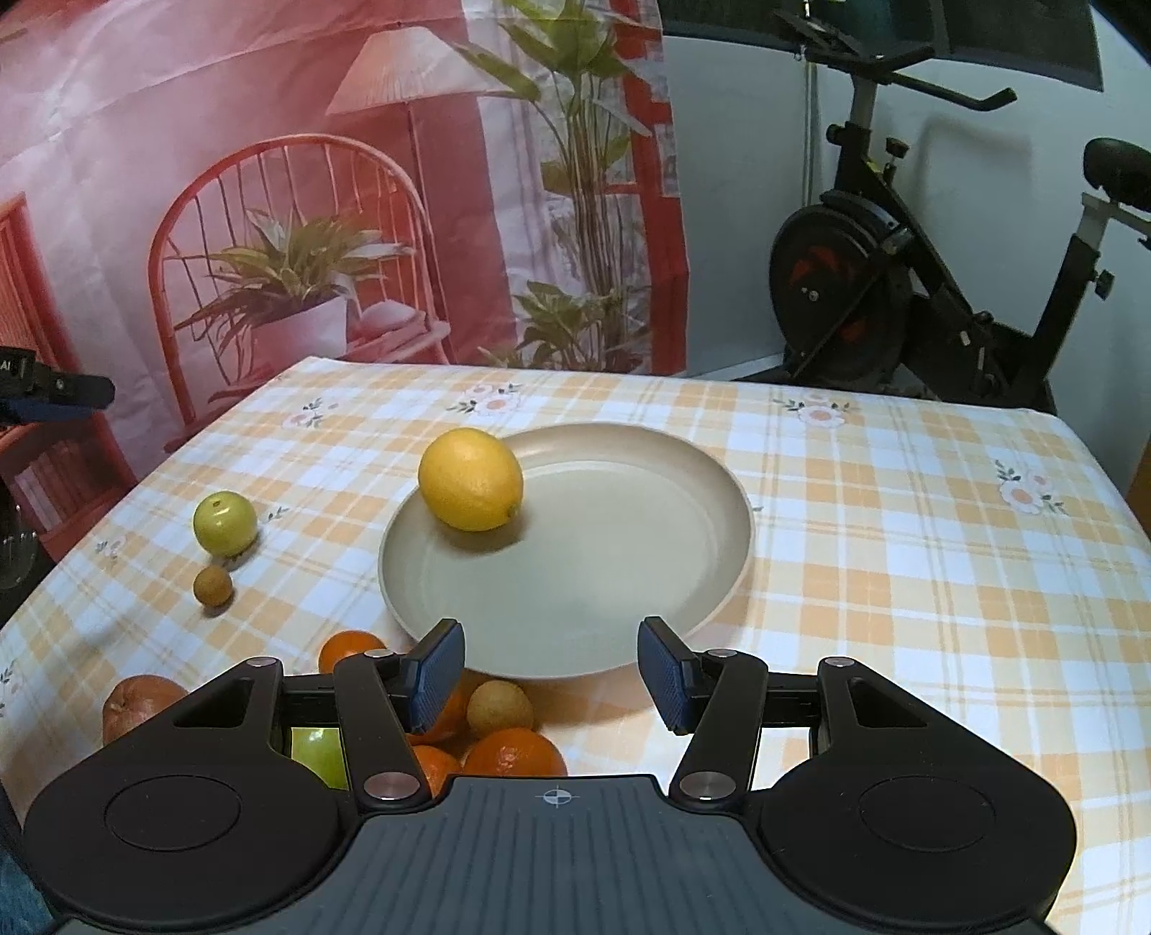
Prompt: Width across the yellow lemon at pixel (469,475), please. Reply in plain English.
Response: Something like 6.0 centimetres.

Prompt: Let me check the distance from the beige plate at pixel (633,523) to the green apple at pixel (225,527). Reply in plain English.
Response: About 26.7 centimetres.

